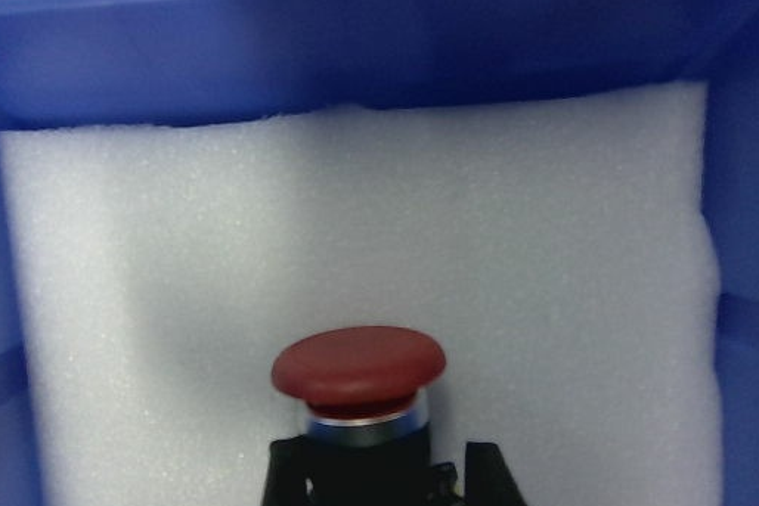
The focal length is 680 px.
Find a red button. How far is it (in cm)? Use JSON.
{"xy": [359, 372], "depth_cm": 14.5}
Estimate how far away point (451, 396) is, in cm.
17.1
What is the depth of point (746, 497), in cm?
16.2
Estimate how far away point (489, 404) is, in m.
0.17
